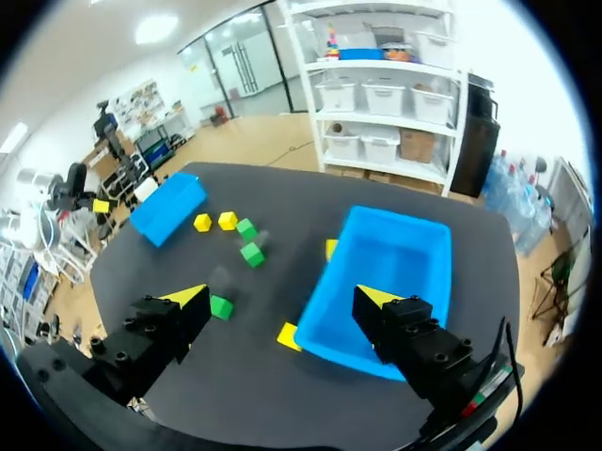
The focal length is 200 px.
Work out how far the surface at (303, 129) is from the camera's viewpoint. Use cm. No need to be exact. 258 cm
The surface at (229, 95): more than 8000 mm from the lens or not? no
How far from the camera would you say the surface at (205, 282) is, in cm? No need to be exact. 36 cm
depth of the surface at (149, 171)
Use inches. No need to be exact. 115 in
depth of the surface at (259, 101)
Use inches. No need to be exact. 132 in
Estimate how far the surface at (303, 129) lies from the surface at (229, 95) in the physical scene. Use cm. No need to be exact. 219 cm
